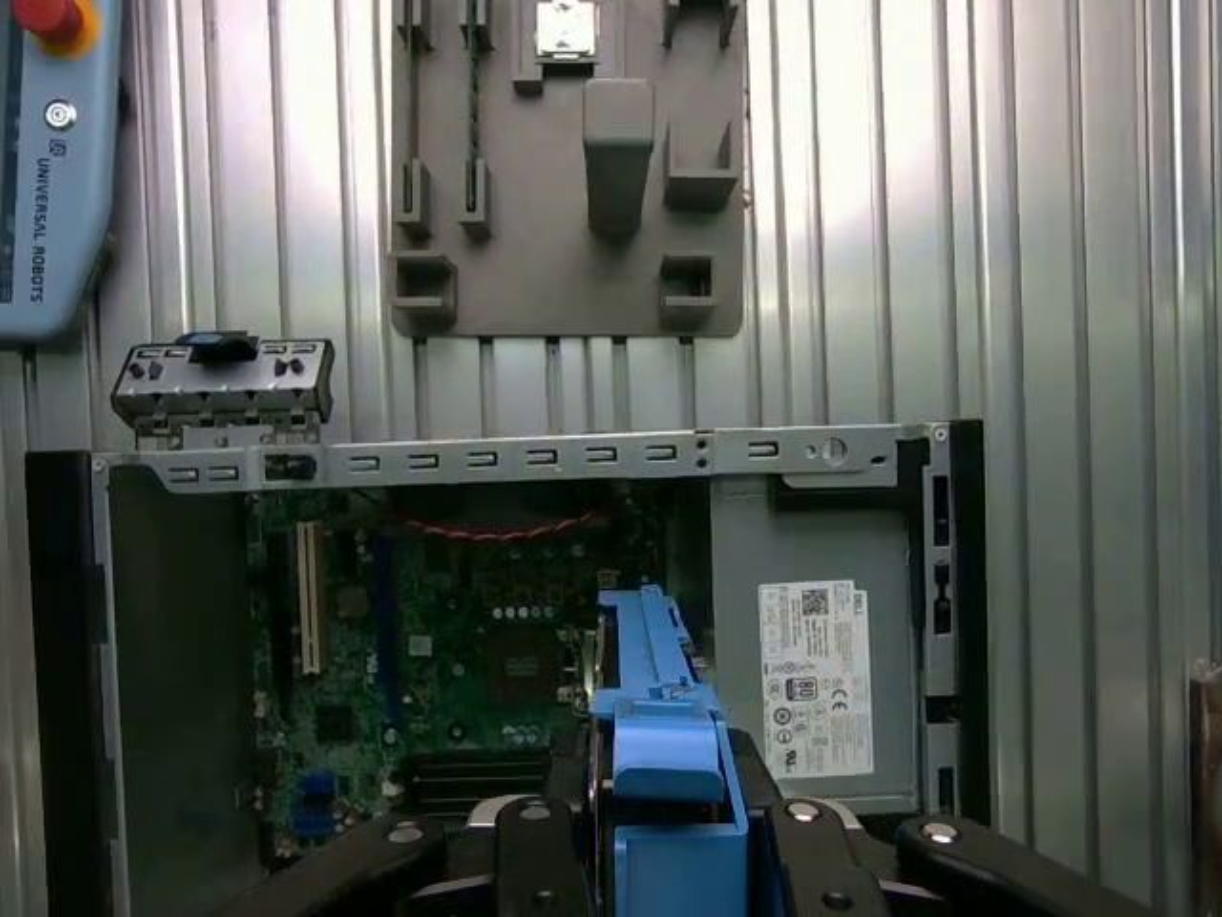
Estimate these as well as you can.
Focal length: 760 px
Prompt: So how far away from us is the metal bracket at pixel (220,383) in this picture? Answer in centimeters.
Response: 31.9 centimeters.

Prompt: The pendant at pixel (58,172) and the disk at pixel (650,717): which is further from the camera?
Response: The pendant is deeper.

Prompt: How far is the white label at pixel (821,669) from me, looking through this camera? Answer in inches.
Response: The camera is 11.7 inches from the white label at pixel (821,669).

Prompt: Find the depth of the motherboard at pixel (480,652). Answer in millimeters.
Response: 439 millimeters from the camera.

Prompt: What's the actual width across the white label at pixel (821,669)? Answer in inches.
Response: 1.7 inches

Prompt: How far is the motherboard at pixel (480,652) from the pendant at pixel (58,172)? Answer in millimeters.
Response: It's about 358 millimeters.

